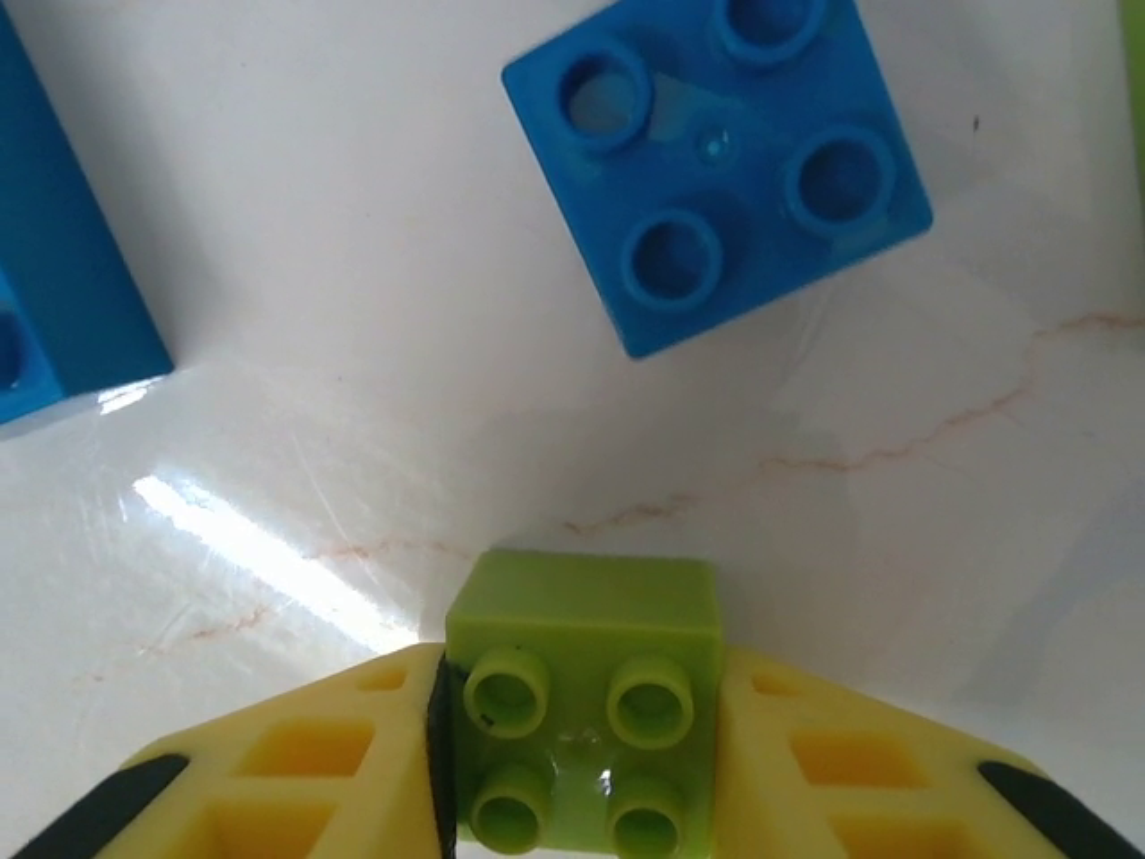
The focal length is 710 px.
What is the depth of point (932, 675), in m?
0.094
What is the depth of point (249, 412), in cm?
9.8
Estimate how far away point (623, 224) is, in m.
0.067
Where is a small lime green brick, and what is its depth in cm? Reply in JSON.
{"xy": [585, 657], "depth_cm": 7.9}
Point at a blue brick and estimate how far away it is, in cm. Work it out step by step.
Location: (721, 147)
Edge pixels: (562, 210), (877, 70)
Apparent size = sqrt((877 - 562)**2 + (210 - 70)**2) = 345 px
True size ~ 3.1 cm
Depth = focal length * true size / apparent size = 710 * 3.1 / 345 = 6.4 cm
